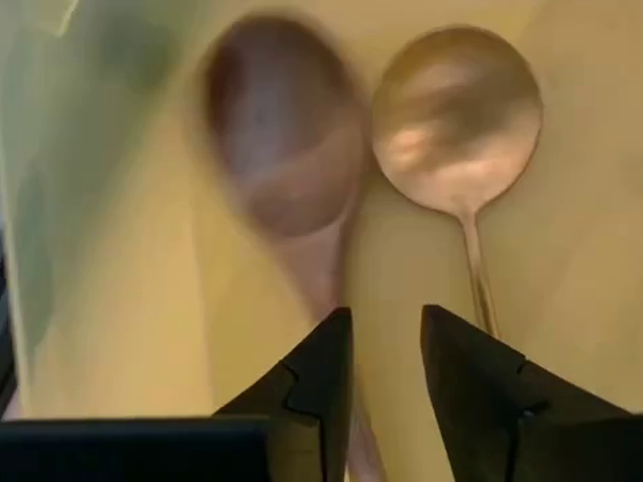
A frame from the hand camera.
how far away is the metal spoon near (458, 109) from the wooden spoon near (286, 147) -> 5.3 centimeters
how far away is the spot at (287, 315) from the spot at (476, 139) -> 8.5 centimeters
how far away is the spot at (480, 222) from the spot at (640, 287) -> 5.1 centimeters
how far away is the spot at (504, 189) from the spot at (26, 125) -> 18.3 centimeters
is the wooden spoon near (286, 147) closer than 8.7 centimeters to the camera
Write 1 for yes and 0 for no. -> 0
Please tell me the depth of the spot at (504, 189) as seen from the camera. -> 12.9 centimeters
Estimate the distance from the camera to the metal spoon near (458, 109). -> 12.8 centimeters
